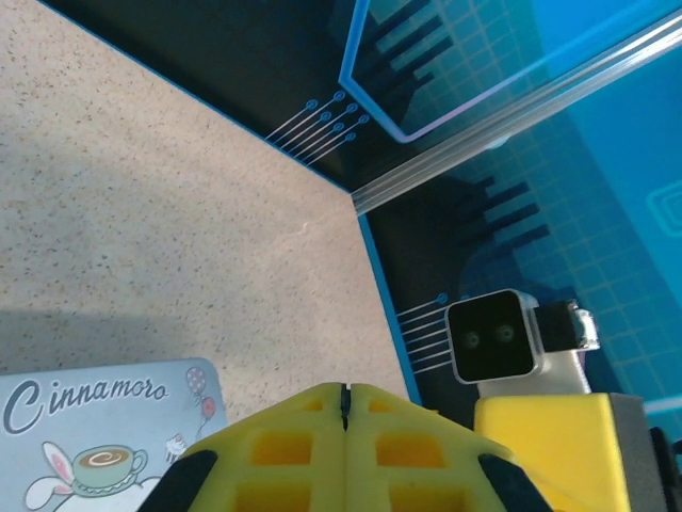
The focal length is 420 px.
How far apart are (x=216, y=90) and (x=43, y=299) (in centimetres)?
37.3

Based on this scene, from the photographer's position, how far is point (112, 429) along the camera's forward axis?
214 mm

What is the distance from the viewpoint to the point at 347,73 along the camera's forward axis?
0.585 meters

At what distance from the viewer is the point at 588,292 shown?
0.634 meters

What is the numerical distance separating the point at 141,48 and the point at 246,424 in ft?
1.746

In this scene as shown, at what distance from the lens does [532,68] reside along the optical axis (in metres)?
0.665

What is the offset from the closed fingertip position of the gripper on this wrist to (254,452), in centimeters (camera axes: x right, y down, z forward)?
(-1.6, -0.1, -2.4)

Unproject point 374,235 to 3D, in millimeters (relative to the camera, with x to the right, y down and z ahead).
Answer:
(70, -42, 866)

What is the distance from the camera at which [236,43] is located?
499 millimetres

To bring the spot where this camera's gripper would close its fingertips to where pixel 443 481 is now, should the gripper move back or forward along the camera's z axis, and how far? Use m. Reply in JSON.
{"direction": "back", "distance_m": 0.037}

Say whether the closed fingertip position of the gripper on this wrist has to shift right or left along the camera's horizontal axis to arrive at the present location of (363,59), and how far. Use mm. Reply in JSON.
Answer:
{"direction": "right", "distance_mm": 30}

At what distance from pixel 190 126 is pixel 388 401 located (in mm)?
493

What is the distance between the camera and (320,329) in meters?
0.552

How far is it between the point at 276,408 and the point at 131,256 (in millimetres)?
325

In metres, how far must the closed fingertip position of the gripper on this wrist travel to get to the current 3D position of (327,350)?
0.462

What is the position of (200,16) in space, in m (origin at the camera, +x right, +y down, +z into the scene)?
(-0.156, -0.267, 0.459)

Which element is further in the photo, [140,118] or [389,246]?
[389,246]

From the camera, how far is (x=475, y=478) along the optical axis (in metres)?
0.056

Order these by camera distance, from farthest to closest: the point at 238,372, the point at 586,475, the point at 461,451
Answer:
the point at 238,372, the point at 586,475, the point at 461,451

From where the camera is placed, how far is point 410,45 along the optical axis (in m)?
0.568

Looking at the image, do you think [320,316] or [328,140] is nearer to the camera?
[320,316]

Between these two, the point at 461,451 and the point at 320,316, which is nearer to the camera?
the point at 461,451

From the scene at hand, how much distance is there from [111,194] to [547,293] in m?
0.626

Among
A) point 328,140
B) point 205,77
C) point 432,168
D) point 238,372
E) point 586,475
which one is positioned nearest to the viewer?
point 586,475

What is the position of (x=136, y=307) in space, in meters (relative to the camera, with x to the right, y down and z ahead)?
(-0.168, 0.043, 0.340)

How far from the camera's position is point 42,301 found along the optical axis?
0.281m

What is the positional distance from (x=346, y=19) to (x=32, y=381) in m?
0.495
